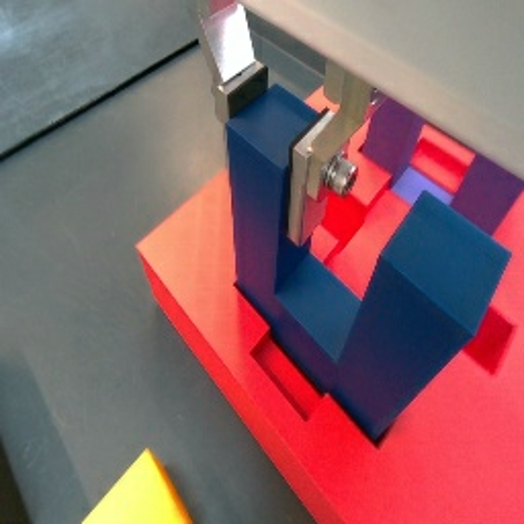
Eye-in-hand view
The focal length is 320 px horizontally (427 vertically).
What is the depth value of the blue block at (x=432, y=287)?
The blue block at (x=432, y=287) sits about 9.7cm away.

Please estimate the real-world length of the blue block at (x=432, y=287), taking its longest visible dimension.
around 9.3cm

